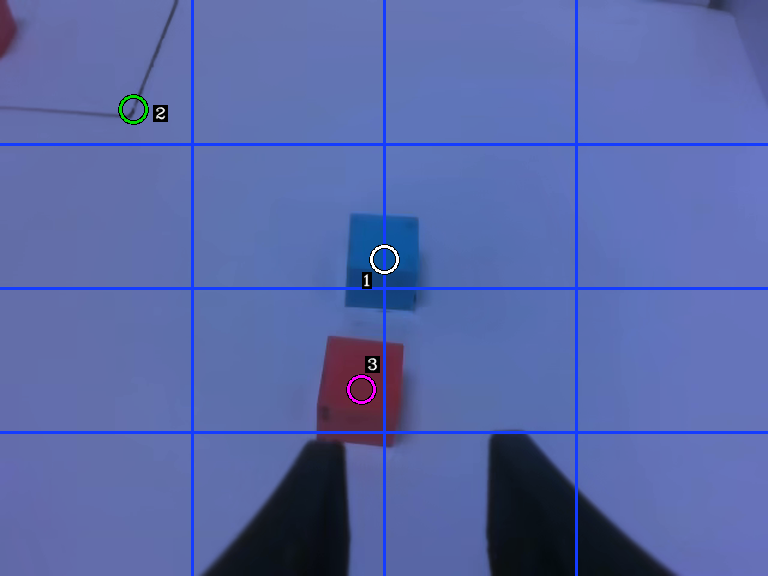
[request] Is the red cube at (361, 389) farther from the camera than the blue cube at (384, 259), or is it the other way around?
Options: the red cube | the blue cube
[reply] the blue cube
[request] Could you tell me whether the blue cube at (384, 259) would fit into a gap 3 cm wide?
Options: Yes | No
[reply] No
